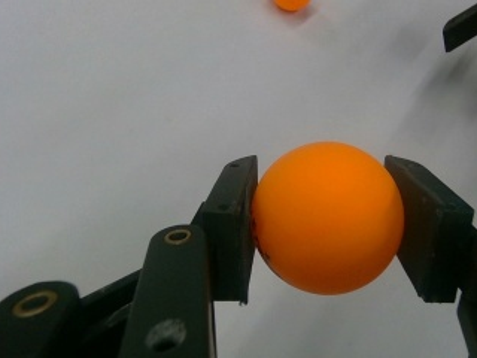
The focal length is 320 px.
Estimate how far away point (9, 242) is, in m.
0.175
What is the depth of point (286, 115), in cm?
24.6
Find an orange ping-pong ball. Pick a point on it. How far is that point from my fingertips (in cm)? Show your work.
Where the fingertips would meet: pixel (316, 184), depth ≈ 11.2 cm
Orange ping-pong ball: pixel (328, 209), depth ≈ 7.8 cm
Forward = object depth - fingertip depth = 7.8 - 11.2 = -3.4 cm
Right of the fingertips ≈ 0.0 cm
Down from the fingertips ≈ 0.5 cm
Straight-line distance = sqrt(forward^2 + right^2 + down^2) = sqrt((-3.4)^2 + 0.0^2 + 0.5^2) = 3.4 cm
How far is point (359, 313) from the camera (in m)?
0.198
